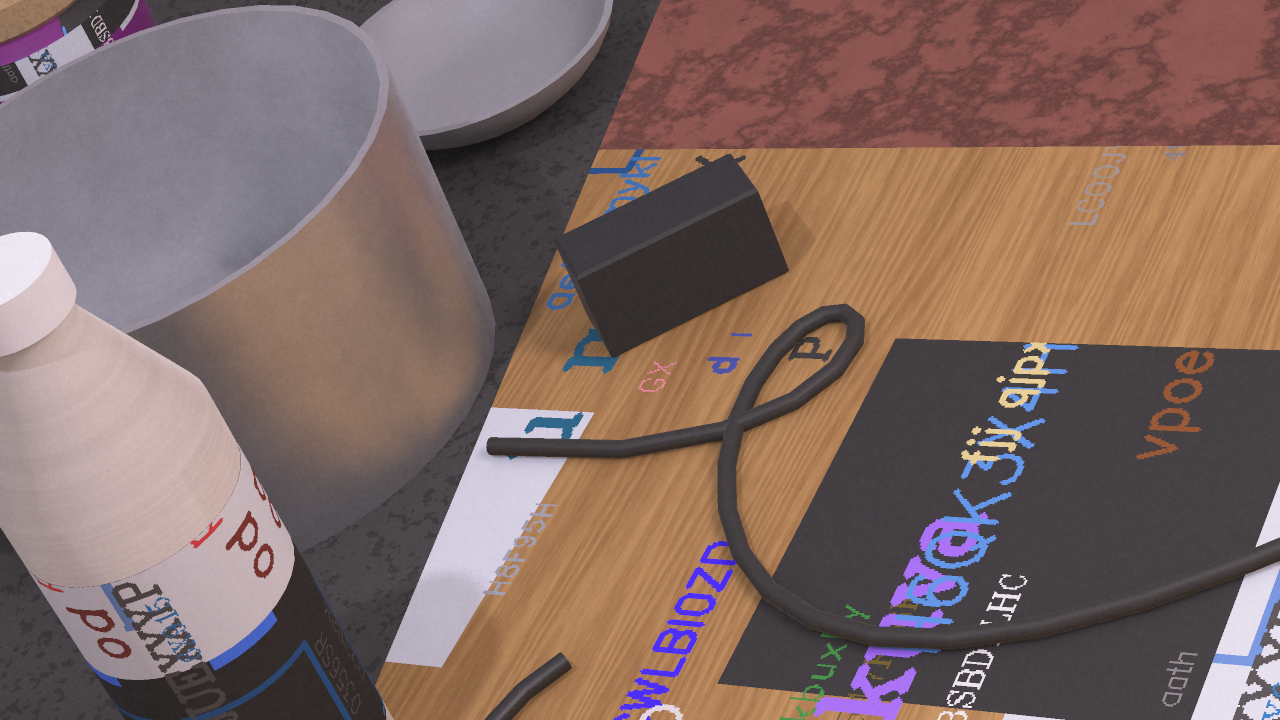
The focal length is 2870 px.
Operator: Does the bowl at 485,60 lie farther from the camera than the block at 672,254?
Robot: yep
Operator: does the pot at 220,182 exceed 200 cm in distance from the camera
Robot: nope
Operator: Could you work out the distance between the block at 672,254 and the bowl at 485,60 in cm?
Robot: ~19.5 cm
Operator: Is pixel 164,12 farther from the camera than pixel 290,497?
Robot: yep
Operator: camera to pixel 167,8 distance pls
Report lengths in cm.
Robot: ~114.9 cm
